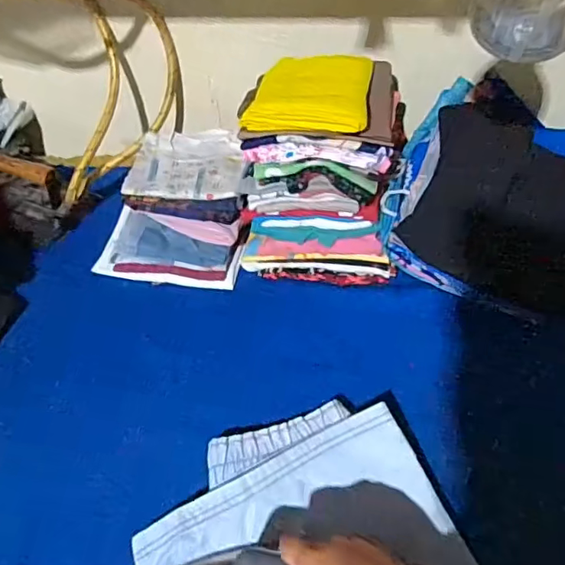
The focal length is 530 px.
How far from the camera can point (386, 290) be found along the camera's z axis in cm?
71.8

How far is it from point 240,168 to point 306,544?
48.8 cm

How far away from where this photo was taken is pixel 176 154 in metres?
0.774

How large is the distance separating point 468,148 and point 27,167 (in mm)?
648

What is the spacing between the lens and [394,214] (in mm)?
680

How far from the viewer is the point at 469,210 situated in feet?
2.315

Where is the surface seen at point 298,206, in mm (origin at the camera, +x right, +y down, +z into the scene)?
(21, -99, 675)

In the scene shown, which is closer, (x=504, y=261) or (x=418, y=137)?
(x=504, y=261)

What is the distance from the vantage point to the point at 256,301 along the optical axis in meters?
0.732

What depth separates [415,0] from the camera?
2.293 feet

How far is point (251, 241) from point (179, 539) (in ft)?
1.253

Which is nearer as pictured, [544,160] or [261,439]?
[261,439]

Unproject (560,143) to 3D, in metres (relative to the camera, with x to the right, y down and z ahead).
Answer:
(0.374, -0.188, 0.704)

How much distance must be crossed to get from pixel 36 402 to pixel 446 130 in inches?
25.32

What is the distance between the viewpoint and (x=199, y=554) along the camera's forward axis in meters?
0.505

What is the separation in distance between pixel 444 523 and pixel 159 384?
0.355m

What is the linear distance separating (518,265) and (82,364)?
56.8 centimetres

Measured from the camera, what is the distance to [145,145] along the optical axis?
2.573ft

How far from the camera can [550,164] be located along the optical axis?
2.292 ft

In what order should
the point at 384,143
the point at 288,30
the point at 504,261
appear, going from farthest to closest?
the point at 288,30 → the point at 504,261 → the point at 384,143

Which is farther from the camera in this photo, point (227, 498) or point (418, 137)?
point (418, 137)

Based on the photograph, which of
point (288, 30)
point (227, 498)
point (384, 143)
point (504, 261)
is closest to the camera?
point (227, 498)

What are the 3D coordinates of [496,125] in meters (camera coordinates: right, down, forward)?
(0.299, -0.220, 0.729)
